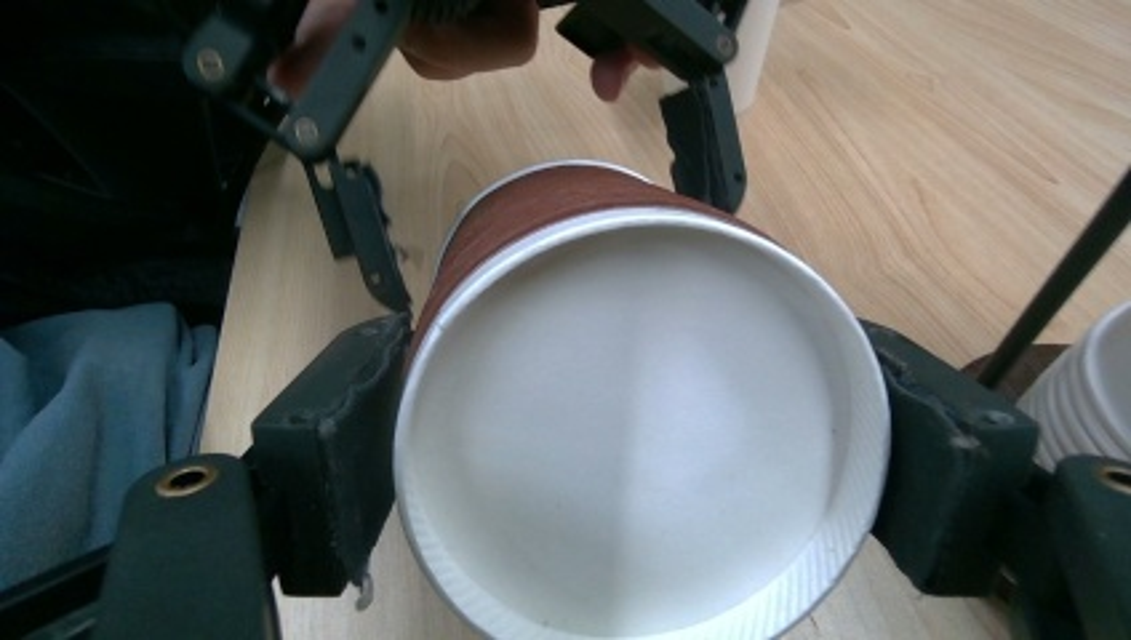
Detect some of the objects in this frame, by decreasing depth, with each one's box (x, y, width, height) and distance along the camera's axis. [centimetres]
blue cloth: [0, 304, 216, 285]; 21.3 cm
white cup stack: [1016, 301, 115, 168]; 15.6 cm

